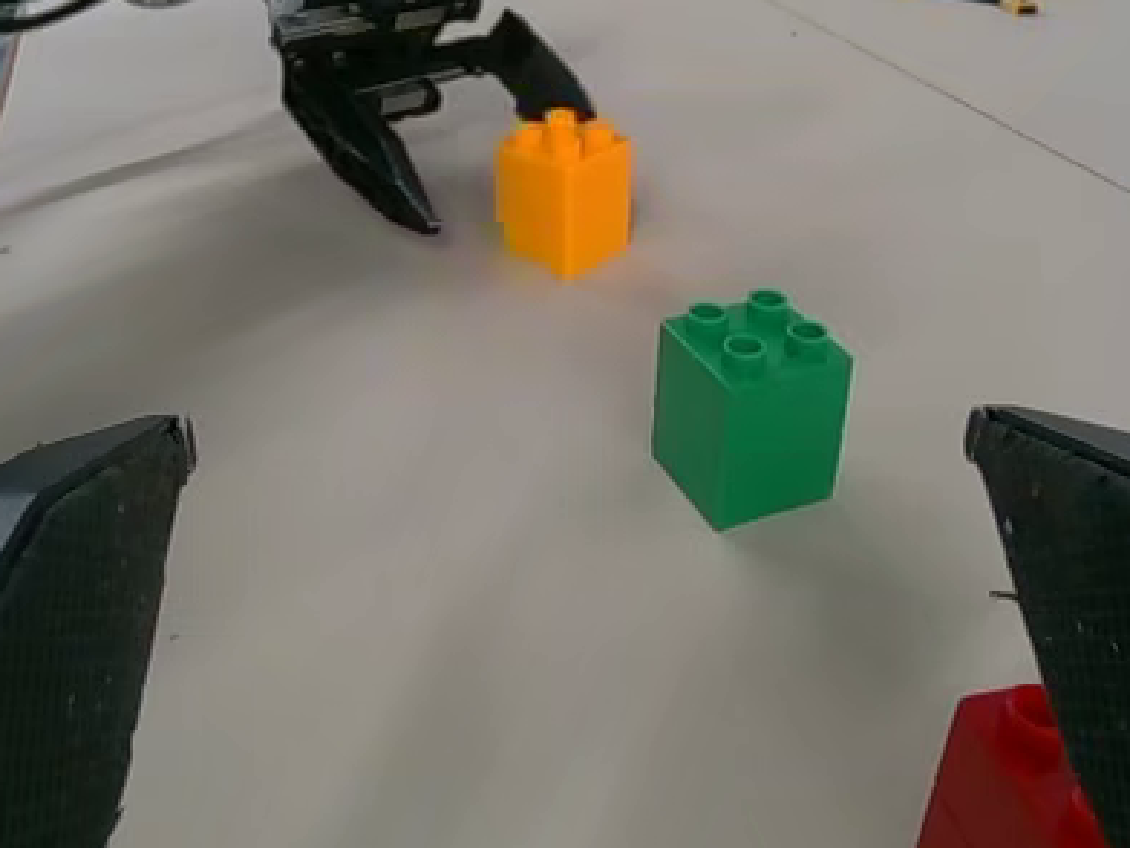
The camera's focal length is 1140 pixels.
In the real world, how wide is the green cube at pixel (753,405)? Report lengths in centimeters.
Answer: My estimate is 4.3 centimeters.
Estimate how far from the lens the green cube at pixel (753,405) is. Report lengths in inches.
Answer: Roughly 9.6 inches.
